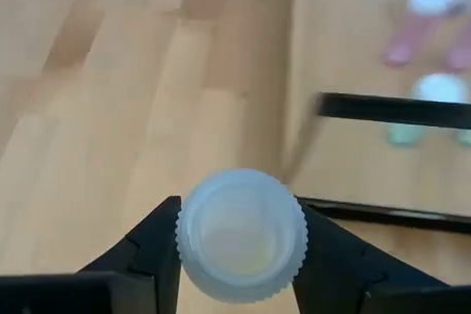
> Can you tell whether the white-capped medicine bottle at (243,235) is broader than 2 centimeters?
yep
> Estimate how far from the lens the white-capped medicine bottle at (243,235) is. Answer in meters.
Maybe 0.079 meters.
